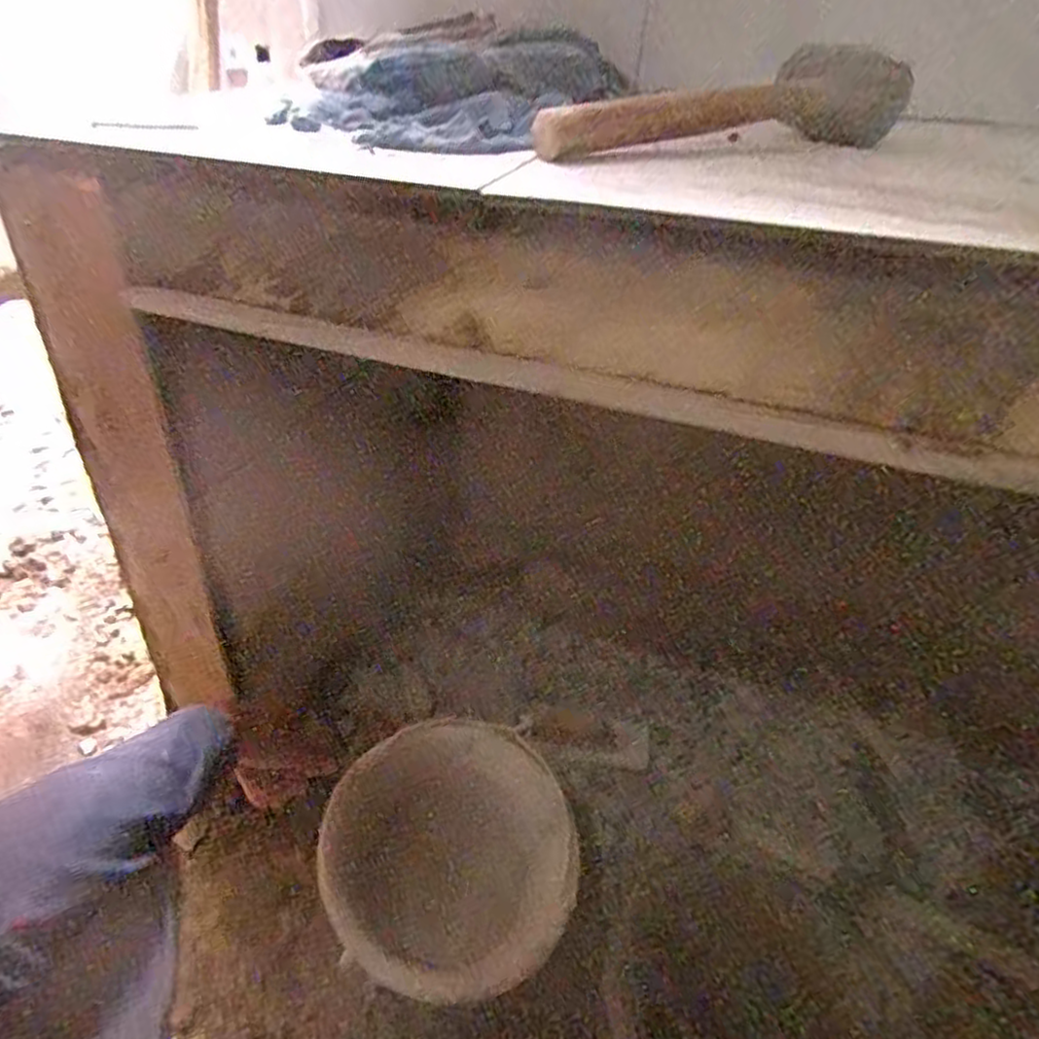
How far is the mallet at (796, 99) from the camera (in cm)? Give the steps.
Opposite edges: (538, 111), (910, 96)
Real size ≈ 25.5 cm
Size in pixels = √((910 - 538)² + (111 - 96)²) = 372 px
Focal length ≈ 710 px
Depth = focal length × real size / size in pixels = 710 × 25.5 / 372 = 48.7 cm
